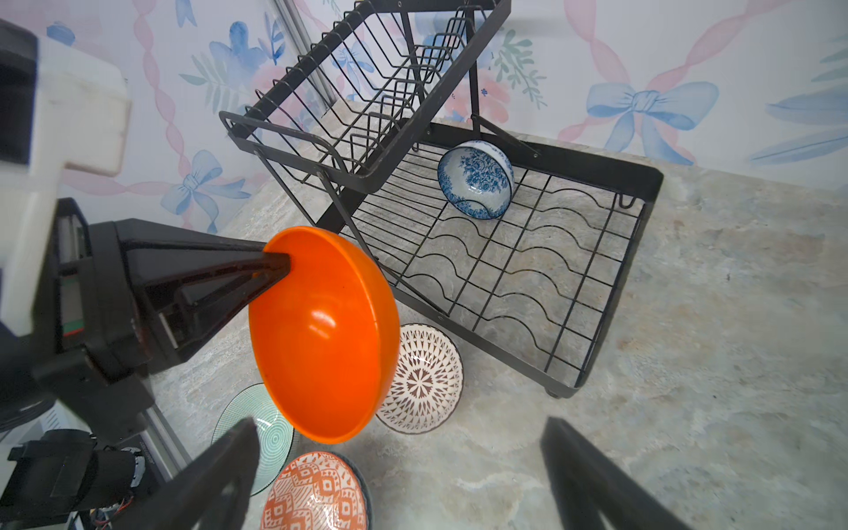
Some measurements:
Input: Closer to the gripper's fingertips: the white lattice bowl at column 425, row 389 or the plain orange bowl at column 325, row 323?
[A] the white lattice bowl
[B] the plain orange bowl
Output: [B]
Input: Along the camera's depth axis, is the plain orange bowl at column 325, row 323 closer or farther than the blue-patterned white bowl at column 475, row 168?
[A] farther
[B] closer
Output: [B]
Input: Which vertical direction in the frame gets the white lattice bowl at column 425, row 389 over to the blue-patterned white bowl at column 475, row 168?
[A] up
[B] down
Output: [A]
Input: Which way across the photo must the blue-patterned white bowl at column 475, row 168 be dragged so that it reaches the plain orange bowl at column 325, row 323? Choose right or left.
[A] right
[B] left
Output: [B]
